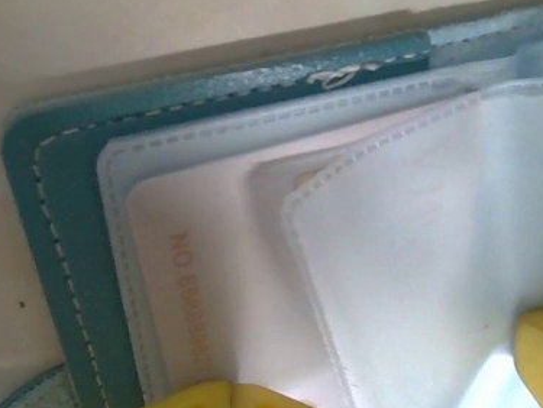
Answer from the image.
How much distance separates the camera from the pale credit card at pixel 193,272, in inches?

3 in

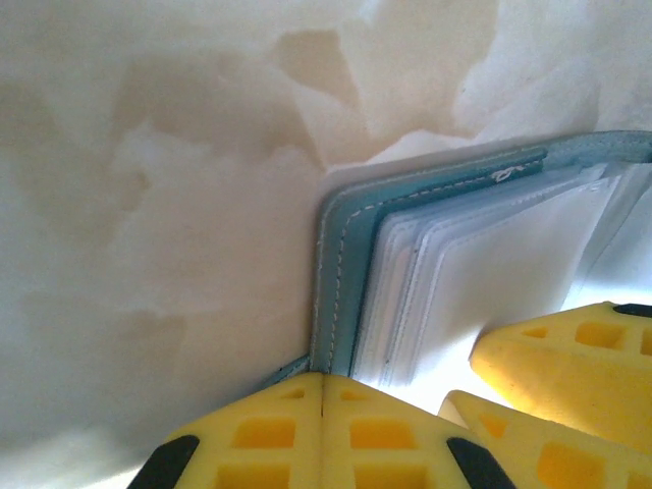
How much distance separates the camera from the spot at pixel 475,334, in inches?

4 in

